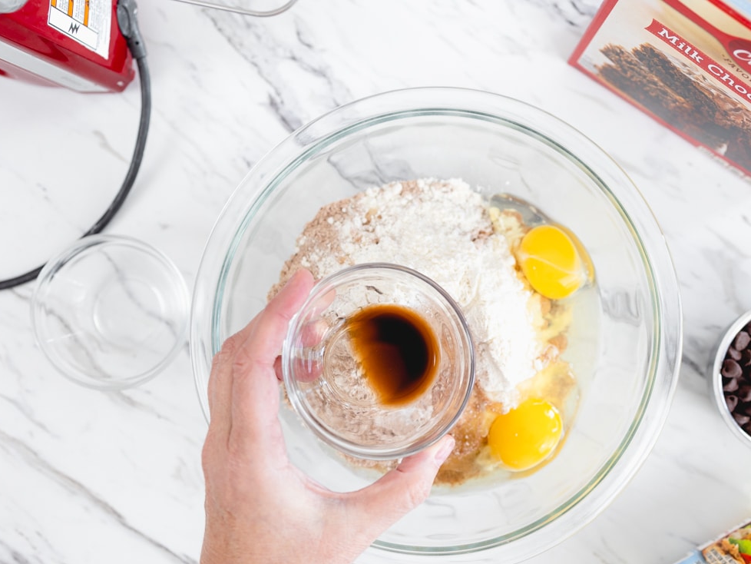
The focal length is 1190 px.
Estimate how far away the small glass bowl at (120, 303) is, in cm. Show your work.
Opposite edges: (30, 309), (189, 309)
Actual size ≈ 8.7 cm
Size in pixels = 189 - 30 = 159 px
Depth = focal length × actual size / size in pixels = 1190 × 8.7 / 159 = 65.1 cm
